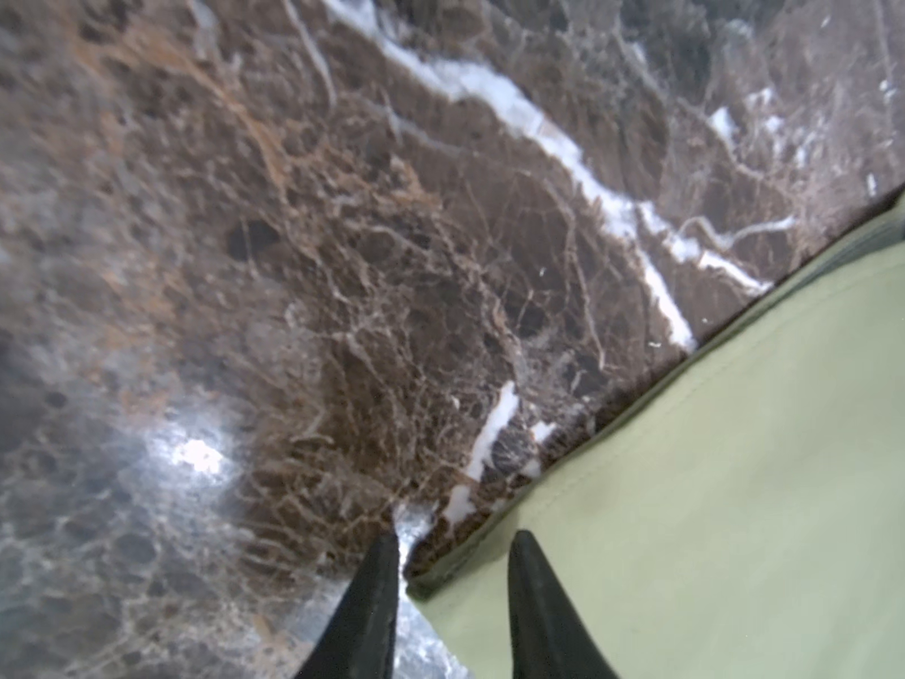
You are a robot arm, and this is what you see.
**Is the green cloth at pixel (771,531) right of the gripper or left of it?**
right

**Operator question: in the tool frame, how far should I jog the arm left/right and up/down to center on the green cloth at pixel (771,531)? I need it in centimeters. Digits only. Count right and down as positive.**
[11.7, 3.3]

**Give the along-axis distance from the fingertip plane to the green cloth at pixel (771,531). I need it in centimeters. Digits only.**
3.2

